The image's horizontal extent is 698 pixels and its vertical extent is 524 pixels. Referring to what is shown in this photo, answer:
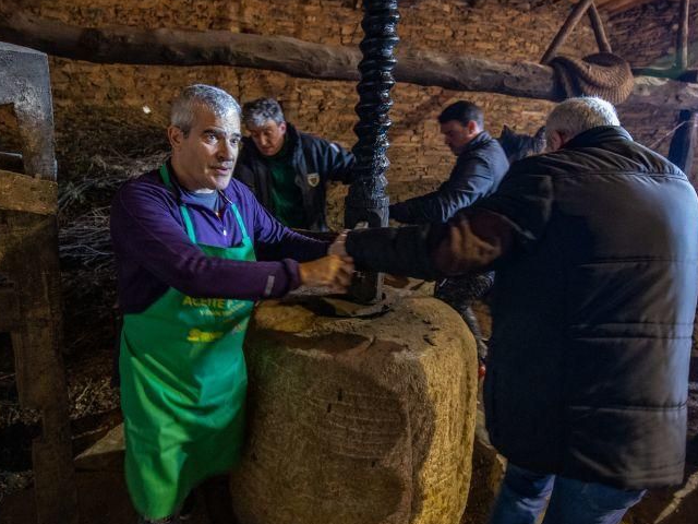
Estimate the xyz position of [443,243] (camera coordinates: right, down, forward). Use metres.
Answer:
(0.35, -0.07, 1.52)

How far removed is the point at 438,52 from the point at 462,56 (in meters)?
0.28

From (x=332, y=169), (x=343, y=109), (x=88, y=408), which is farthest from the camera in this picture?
(x=343, y=109)

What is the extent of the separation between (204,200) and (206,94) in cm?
41

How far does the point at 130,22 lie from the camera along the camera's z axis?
5.31m

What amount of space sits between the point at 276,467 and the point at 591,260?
1495 mm

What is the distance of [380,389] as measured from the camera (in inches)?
64.3

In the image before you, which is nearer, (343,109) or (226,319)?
(226,319)

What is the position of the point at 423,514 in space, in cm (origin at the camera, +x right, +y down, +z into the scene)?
(33, 110, 187)

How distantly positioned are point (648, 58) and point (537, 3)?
2589 mm

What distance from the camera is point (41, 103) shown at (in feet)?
5.09

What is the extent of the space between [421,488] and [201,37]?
12.7 feet

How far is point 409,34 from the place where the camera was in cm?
692

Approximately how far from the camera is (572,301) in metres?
1.44

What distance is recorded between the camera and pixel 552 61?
4.56 metres

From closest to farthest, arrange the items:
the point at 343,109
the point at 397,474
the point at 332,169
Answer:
the point at 397,474 → the point at 332,169 → the point at 343,109

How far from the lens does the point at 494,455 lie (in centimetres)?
270

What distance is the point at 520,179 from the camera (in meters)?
1.48

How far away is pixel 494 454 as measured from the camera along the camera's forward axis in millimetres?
2705

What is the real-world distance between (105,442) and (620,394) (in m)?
2.96

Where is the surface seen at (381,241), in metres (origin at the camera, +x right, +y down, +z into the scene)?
(0.13, -0.08, 1.66)

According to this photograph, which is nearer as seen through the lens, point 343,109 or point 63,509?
point 63,509

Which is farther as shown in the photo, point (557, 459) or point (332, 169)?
point (332, 169)
